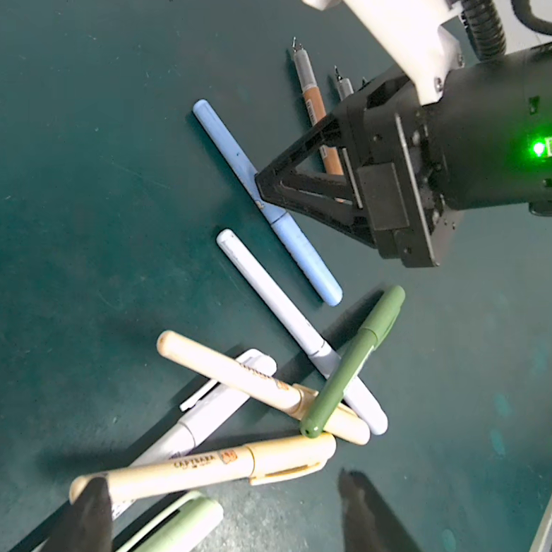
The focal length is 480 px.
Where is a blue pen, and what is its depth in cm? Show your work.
Pixel: (282, 223)
Edge pixels: (197, 101), (338, 303)
Apparent size = sqrt((338 - 197)^2 + (303 - 101)^2) = 246 px
Physical size: about 14.0 cm
Distance = focal length * physical size / apparent size = 480 * 14.0 / 246 = 27.3 cm
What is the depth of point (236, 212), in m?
0.277
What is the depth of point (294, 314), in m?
0.260
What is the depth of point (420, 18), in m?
0.184
